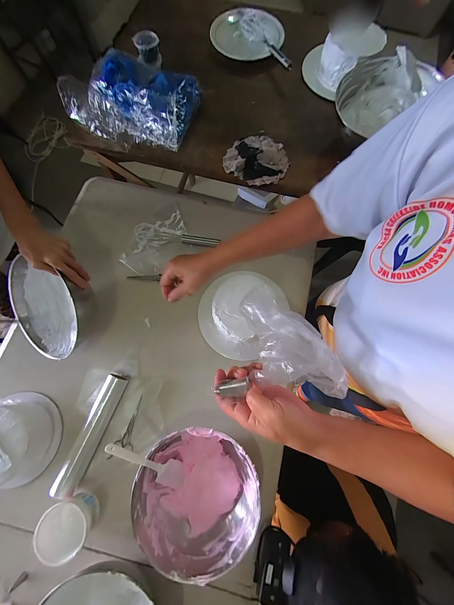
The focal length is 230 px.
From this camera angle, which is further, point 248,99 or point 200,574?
point 248,99

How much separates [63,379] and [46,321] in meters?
0.16

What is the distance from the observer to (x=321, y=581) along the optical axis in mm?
403

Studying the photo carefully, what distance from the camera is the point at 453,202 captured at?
0.18 meters

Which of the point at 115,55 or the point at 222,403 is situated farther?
the point at 115,55

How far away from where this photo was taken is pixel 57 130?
1926mm

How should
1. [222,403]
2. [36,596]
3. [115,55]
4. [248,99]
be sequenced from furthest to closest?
[248,99] → [115,55] → [36,596] → [222,403]

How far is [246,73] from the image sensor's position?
704 millimetres

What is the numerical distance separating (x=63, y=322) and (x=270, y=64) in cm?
94.3

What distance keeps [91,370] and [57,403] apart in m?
0.10

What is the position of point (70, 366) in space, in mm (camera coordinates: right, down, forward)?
(-396, 162, 582)

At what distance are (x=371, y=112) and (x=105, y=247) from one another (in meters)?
0.80

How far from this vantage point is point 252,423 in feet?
0.94

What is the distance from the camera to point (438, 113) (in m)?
0.17

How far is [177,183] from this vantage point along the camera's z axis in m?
1.69

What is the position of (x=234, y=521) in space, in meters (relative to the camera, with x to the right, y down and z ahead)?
(0.015, 0.448, 0.471)

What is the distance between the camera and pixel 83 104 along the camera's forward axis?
23.93 inches

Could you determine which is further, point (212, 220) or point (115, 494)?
point (212, 220)

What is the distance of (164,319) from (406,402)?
529 mm

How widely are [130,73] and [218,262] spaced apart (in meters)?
0.66

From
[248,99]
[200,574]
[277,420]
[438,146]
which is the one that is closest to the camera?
[438,146]

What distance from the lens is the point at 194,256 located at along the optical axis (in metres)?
0.42

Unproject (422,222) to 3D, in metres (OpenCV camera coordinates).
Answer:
(0.171, -0.069, 0.201)
